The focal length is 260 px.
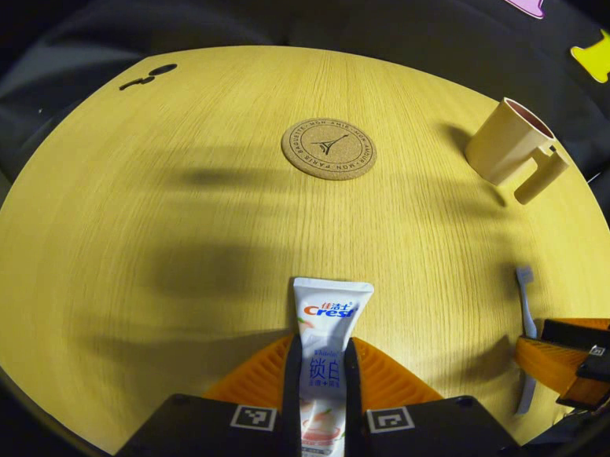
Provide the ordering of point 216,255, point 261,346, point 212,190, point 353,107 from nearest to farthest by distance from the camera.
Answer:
1. point 261,346
2. point 216,255
3. point 212,190
4. point 353,107

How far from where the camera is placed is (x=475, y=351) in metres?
0.139

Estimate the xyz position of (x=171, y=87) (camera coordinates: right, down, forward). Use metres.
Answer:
(-0.197, -0.230, 0.272)

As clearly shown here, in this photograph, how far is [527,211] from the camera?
9.13 inches

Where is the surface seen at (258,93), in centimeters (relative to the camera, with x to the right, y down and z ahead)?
(-6.2, -19.1, 27.1)

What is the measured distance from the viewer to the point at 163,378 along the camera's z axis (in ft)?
0.367

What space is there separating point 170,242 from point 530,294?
1.064ft

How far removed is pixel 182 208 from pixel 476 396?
284 mm

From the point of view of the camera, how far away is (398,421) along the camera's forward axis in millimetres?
53

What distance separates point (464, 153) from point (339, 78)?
22.7 centimetres

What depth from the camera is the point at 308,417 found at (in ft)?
0.308

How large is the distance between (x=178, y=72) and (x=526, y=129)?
1.593 ft

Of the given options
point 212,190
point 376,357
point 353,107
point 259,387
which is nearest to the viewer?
point 259,387

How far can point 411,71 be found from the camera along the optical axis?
0.407 metres

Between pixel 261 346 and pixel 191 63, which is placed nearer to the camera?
pixel 261 346

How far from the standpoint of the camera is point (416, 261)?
0.175 m

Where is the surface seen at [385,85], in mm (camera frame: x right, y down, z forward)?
(124, -266, 334)

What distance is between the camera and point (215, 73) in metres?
0.300

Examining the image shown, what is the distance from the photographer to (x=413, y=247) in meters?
0.182

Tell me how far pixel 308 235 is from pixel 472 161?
0.229 metres

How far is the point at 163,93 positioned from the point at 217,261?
0.295 m

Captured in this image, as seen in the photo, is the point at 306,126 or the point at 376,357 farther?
the point at 306,126

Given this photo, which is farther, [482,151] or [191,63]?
[191,63]
